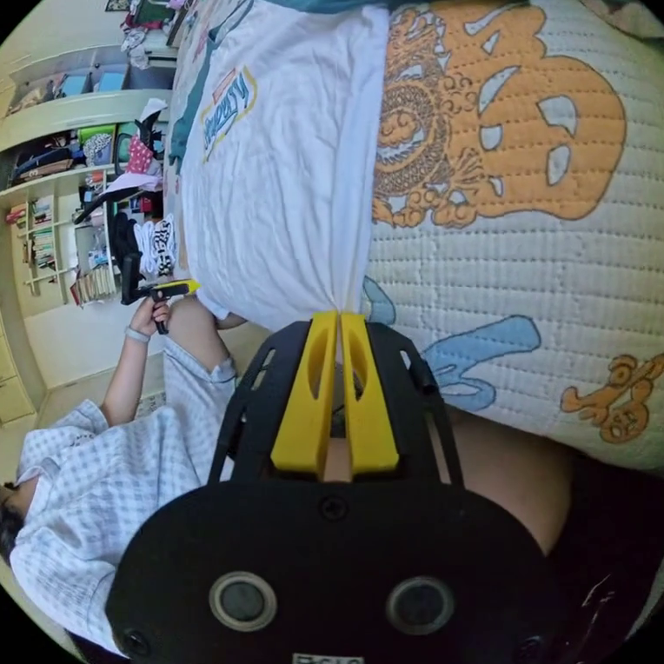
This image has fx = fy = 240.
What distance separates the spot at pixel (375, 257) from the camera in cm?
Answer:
13.1 centimetres
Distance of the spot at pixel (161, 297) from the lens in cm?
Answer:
47.9 centimetres
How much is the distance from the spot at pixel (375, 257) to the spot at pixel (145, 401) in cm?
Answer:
219.8 centimetres
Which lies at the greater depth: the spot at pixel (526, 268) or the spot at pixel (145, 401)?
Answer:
the spot at pixel (145, 401)
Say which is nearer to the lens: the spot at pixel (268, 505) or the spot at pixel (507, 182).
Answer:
the spot at pixel (268, 505)
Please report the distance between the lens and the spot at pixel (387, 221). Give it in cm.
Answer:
11.9 centimetres
